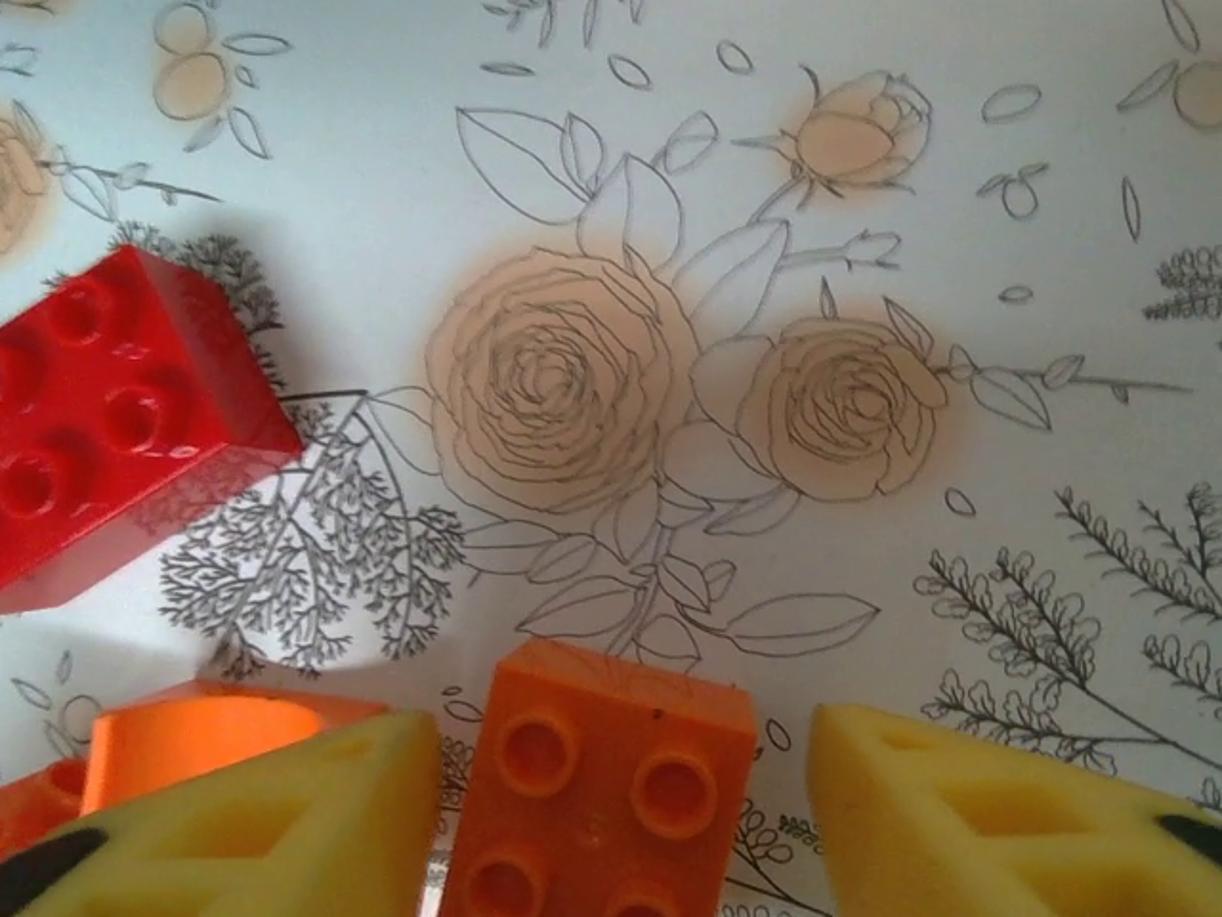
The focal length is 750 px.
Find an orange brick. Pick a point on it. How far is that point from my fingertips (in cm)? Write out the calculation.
Where the fingertips would meet: pixel (626, 742), depth ≈ 9.3 cm
Orange brick: pixel (613, 763), depth ≈ 8.5 cm
Ahead = object depth − fingertip depth = 8.5 − 9.3 = -0.8 cm
Right of the fingertips ≈ -0.2 cm
Down from the fingertips ≈ -0.1 cm
Total distance = √(ahead² + right² + down²) = √((-0.8)² + (-0.2)² + (-0.1)²) = 0.8 cm
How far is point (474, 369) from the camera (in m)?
0.111
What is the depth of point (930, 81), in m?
0.106
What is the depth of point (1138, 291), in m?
0.101
